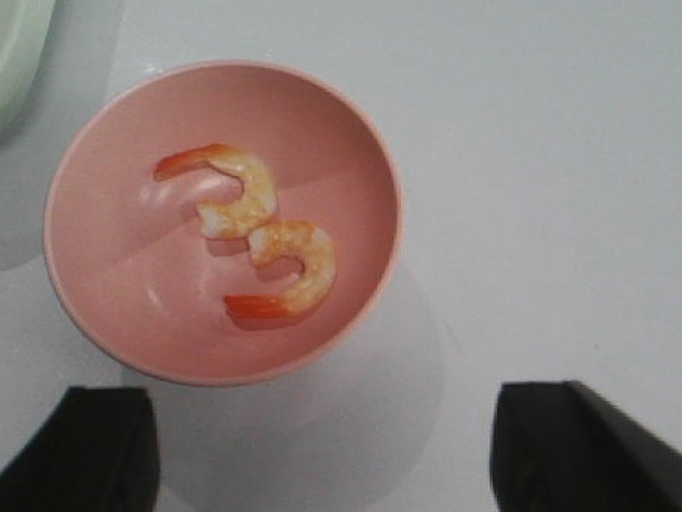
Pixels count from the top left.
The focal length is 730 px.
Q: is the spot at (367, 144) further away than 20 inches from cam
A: Nope
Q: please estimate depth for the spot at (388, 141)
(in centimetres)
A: That's 35 centimetres.
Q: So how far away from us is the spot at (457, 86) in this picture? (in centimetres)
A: The depth is 37 centimetres.
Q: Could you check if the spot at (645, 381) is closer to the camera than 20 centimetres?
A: Nope
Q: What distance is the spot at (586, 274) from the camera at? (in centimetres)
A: I'd estimate 33 centimetres.
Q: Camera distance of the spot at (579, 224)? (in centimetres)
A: Roughly 34 centimetres from the viewpoint.
